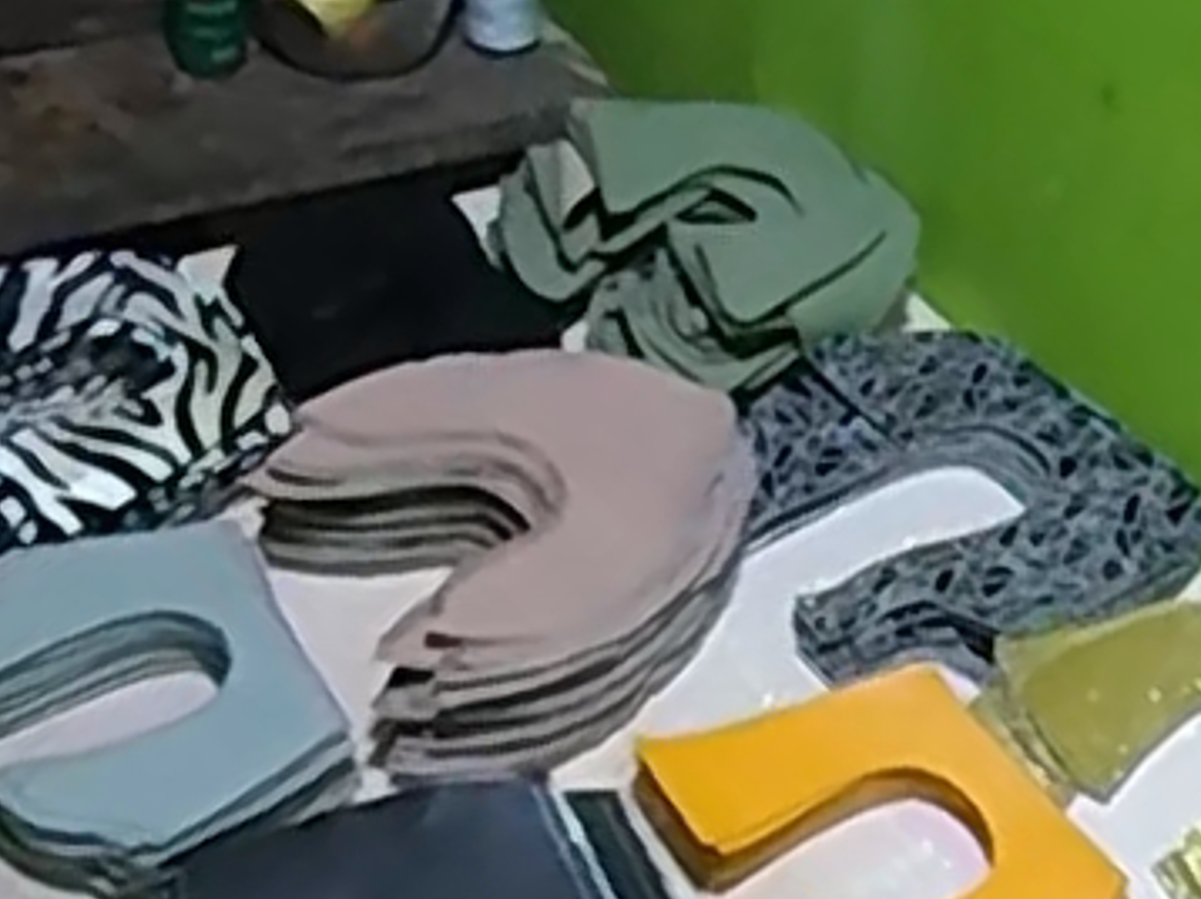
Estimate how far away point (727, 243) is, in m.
0.935
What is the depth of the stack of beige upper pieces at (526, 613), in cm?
79.8
